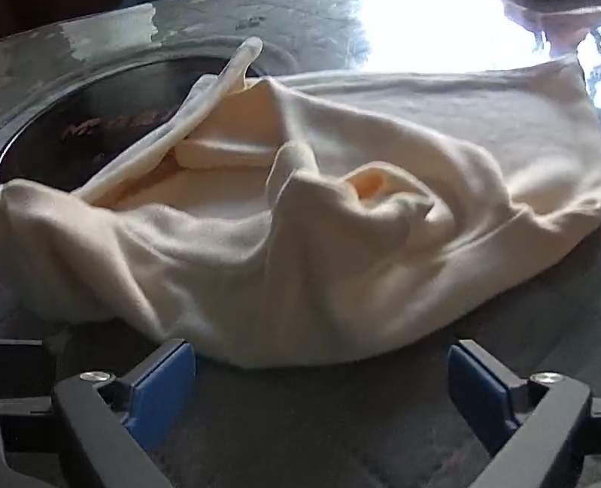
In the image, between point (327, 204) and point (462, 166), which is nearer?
point (327, 204)

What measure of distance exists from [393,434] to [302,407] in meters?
0.036

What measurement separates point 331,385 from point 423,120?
0.185 meters

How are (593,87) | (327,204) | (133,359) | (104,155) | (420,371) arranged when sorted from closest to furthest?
1. (327,204)
2. (420,371)
3. (133,359)
4. (593,87)
5. (104,155)

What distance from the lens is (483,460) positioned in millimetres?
173

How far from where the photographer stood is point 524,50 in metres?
0.395

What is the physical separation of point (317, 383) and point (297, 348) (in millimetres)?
16

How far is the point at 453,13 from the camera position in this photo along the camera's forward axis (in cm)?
47.1

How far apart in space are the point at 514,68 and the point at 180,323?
10.93 inches

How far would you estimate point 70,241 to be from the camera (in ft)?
0.693

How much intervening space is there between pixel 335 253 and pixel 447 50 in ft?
0.967

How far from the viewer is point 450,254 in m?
0.216

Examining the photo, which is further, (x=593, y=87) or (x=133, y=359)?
(x=593, y=87)

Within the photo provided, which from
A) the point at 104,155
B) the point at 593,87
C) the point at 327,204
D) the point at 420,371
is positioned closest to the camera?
the point at 327,204

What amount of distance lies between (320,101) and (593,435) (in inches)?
10.62

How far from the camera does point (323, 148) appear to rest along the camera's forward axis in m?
0.300

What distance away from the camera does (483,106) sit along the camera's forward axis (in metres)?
0.330

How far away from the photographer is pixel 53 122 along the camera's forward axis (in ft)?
1.476

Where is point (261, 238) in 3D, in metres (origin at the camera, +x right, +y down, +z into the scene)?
(-0.016, -0.002, 0.236)

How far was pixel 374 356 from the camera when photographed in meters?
0.205

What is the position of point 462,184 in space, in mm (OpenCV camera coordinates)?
(74, -27, 246)

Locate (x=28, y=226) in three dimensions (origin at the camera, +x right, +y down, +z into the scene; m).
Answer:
(-0.108, -0.006, 0.203)

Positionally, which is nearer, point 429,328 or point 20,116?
point 429,328
